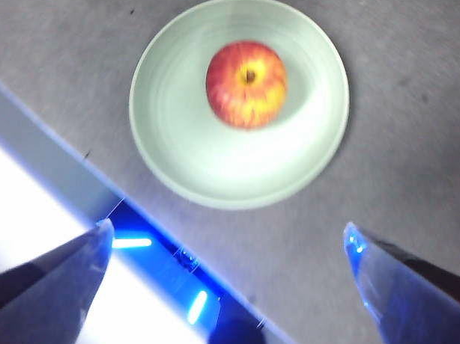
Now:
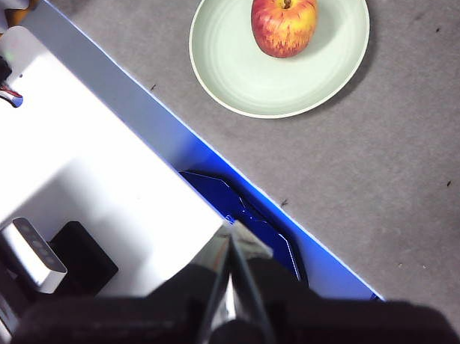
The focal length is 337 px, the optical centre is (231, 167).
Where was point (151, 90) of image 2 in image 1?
[85, 158]
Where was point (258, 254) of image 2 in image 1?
on the gripper
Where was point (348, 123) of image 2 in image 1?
[324, 209]
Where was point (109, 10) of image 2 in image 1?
[25, 52]
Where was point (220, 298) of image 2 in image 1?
on the gripper
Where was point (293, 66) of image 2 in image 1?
[258, 136]
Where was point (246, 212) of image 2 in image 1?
hidden
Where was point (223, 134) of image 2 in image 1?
[177, 219]
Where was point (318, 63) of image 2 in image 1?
[288, 134]
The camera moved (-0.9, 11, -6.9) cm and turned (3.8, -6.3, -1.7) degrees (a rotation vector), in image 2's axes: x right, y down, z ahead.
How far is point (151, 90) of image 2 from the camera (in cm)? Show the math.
In image 1: (85, 158)
Lens distortion: small
Corrected for the turn = (85, 158) rotated by (-3.8, 6.3, 1.7) degrees = (127, 177)
Shift in y = 177 − 90 = 87 px
Pixels from centre = 177 − 167 = 10 px
Depth = (focal length × move down − pixels from centre × move ahead) ÷ shift = (337 × 11 − 10 × (-6.9)) ÷ 87 = (3707 − (-69)) ÷ 87 = 3776 ÷ 87 = 43.4 cm
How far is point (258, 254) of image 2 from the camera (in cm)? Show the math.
In image 1: it moves with the camera, so can't triangulate
Depth by eye ≈ 10.3 cm
